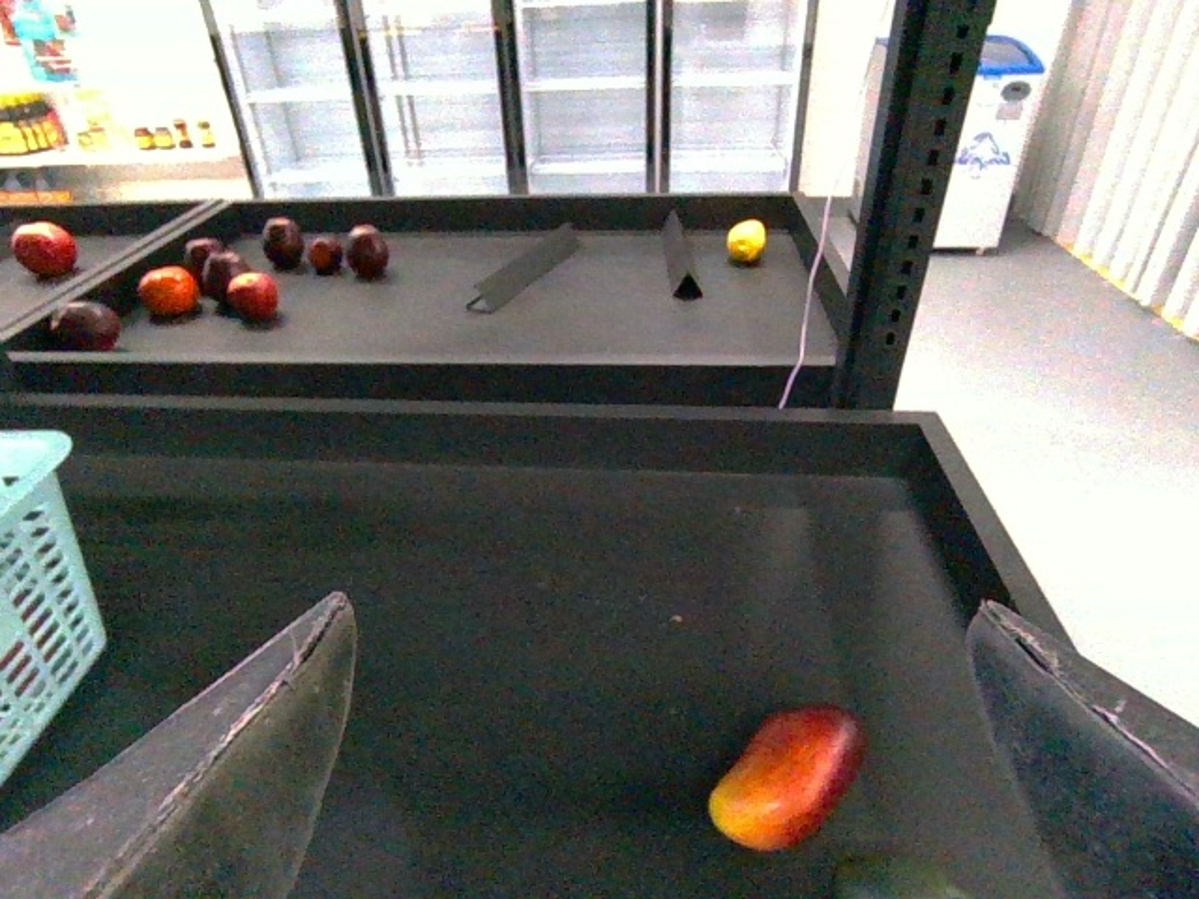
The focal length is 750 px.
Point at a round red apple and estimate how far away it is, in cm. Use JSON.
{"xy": [251, 291], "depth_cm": 114.8}
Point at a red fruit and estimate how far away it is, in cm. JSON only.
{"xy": [44, 248], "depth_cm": 133.7}
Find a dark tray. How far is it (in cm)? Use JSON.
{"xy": [592, 590], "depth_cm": 66.8}
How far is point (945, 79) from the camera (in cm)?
61.0
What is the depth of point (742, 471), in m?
0.812
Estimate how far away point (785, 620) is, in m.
0.636
